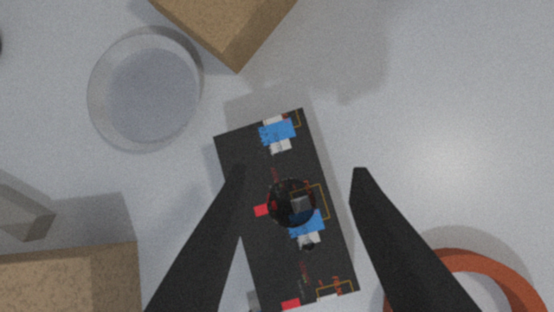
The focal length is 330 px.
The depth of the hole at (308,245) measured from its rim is 0.5 cm.
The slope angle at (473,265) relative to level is 0 degrees.
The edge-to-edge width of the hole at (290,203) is 3.2 cm.
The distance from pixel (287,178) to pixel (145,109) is 13.9 cm.
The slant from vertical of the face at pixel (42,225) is 0 degrees.
